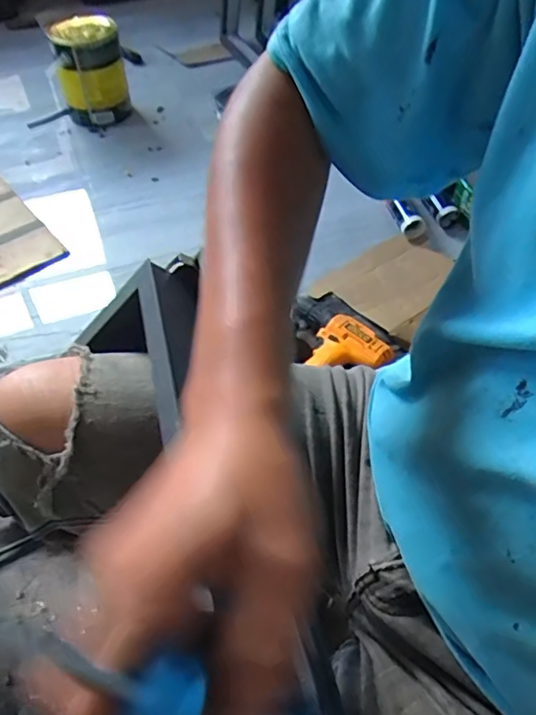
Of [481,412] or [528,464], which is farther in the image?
[481,412]

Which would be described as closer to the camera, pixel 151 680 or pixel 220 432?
pixel 151 680

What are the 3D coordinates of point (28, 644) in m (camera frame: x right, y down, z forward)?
(-0.283, 0.340, 0.643)

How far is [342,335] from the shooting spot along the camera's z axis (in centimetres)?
88.7

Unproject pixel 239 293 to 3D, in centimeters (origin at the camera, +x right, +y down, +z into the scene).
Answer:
(-1.3, -3.0, 25.7)

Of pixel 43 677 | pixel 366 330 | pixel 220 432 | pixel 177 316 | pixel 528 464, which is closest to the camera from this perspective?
pixel 220 432

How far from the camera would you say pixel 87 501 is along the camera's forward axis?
0.380 metres

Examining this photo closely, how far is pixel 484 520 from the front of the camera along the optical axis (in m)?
0.270

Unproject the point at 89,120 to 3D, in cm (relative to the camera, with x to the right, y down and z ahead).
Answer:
(-44.5, -59.0, 137.4)

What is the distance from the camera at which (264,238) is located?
298mm

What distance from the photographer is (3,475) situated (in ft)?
1.267

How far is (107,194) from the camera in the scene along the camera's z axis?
1.220 meters

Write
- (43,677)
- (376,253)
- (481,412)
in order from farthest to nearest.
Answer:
(376,253)
(43,677)
(481,412)

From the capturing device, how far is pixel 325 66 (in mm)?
291

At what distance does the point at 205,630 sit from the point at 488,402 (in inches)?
7.03

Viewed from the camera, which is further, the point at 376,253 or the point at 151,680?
the point at 376,253

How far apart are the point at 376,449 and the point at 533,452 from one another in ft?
0.389

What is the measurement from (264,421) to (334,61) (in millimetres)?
195

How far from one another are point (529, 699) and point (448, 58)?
0.306 m

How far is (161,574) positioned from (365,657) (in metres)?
0.231

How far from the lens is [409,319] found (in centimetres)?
95.3

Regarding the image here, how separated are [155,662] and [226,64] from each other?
1654 mm

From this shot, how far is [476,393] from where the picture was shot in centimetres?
28.6
